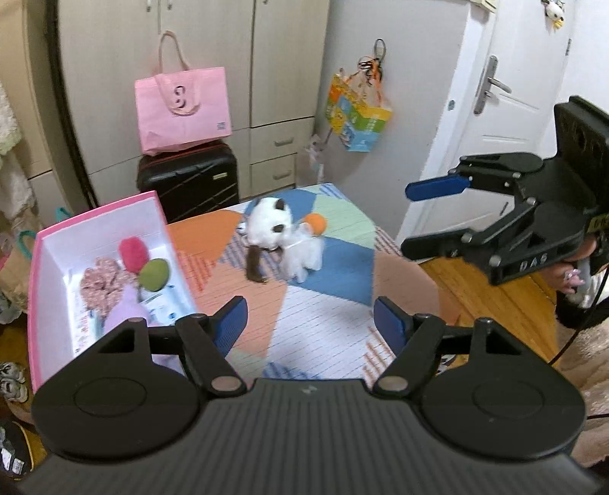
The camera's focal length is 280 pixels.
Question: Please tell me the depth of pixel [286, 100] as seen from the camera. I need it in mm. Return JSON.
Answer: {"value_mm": 1140}

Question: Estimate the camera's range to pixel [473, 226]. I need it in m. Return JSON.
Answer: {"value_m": 1.359}

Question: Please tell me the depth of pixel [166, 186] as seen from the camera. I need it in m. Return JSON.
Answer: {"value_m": 0.833}

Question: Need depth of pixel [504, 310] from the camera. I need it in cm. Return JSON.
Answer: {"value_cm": 118.7}

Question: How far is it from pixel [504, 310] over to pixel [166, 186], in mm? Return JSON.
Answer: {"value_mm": 1626}

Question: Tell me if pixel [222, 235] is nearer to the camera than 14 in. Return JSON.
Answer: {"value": false}

